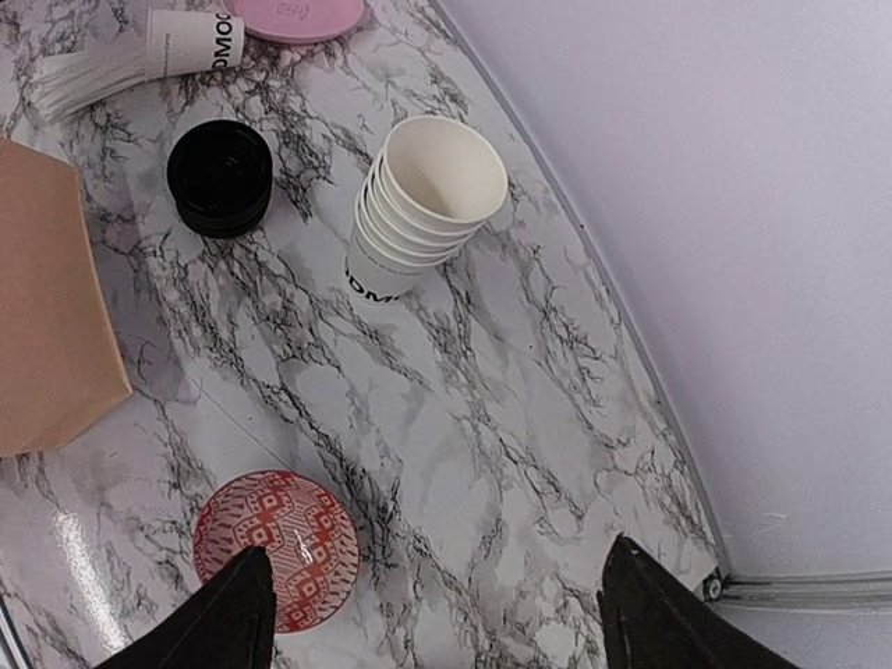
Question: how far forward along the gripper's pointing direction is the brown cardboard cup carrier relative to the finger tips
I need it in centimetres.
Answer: around 14.3 cm

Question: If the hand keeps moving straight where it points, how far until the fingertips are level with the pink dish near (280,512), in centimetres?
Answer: around 18.6 cm

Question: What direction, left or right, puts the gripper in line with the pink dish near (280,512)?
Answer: left

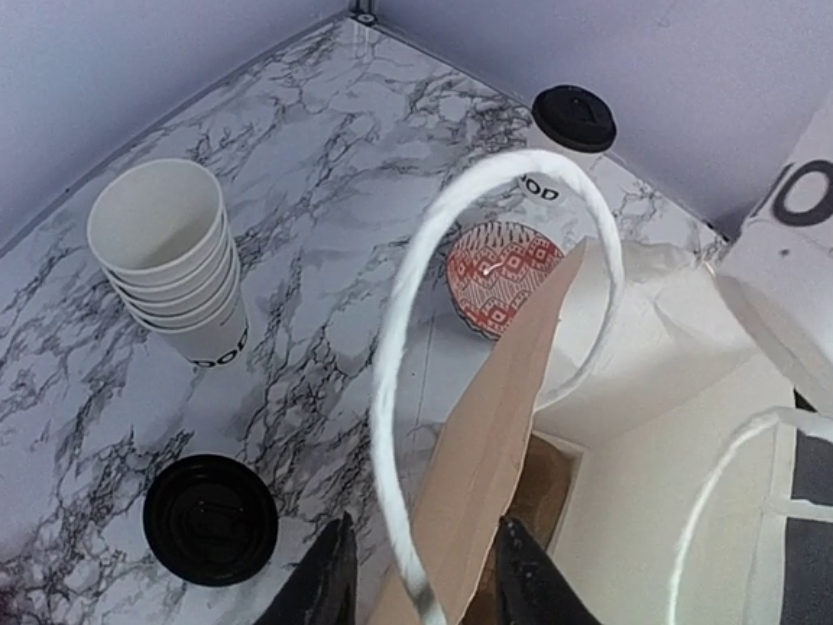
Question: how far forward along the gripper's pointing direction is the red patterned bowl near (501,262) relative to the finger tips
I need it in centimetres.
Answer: around 37.0 cm

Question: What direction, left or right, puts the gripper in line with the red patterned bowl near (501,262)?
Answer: right

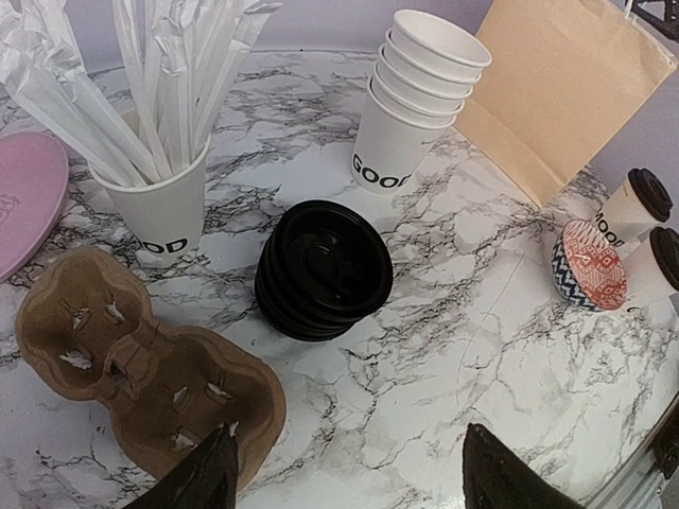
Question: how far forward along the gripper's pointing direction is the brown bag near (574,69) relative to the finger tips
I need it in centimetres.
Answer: around 30.1 cm

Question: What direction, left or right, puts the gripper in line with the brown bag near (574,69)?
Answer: right

